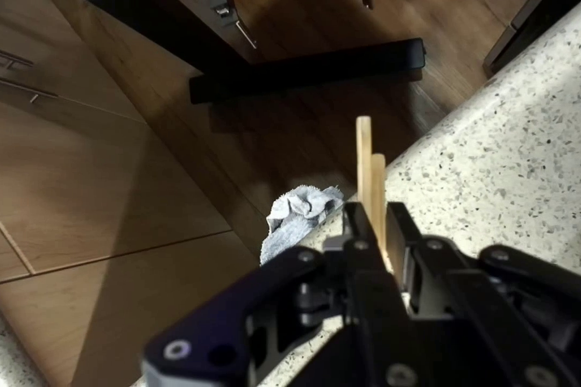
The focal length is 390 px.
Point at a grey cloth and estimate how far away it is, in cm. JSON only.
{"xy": [299, 215], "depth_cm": 40.5}
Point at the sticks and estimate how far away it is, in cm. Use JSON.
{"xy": [377, 186], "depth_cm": 16.9}
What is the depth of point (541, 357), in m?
0.074
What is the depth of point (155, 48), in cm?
126.6
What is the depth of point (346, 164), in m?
1.159
